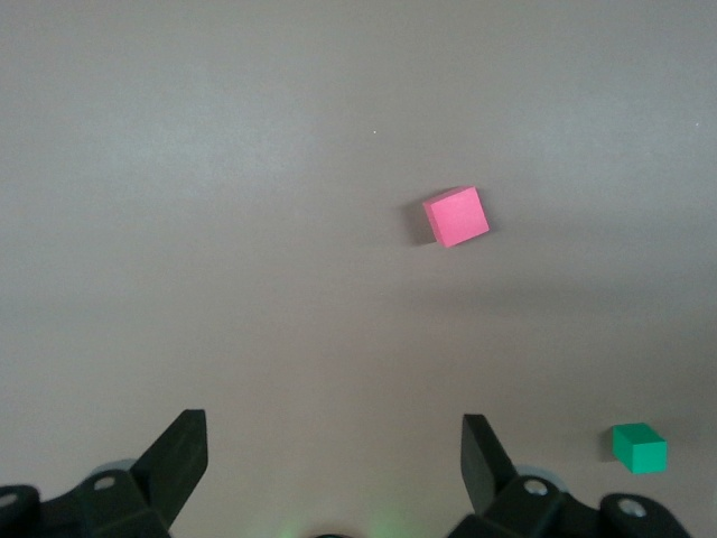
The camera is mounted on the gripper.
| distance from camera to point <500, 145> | 58.0 centimeters |
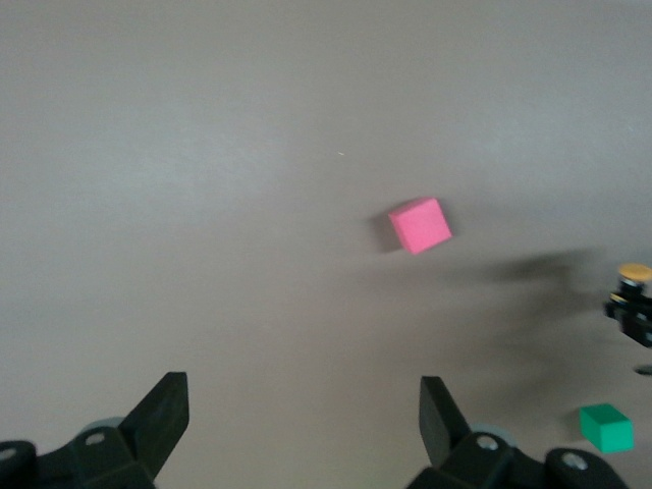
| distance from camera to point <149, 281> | 60.5 centimeters |
